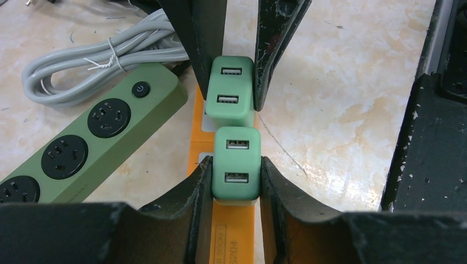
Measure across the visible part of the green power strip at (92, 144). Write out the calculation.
True size ≈ 5.3 cm
Edges: (73, 121), (114, 170)
Apparent size = √((114 − 73)² + (170 − 121)²) = 64 px
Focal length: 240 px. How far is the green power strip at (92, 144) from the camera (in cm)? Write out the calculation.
Distance from the camera = focal length × true size ÷ apparent size = 240 × 5.3 ÷ 64 = 19.9 cm
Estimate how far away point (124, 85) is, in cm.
21.0
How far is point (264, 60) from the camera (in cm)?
11.8
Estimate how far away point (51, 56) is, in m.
0.211
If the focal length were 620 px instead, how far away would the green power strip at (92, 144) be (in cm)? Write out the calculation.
Distance from the camera = focal length × true size ÷ apparent size = 620 × 5.3 ÷ 64 = 51.3 cm
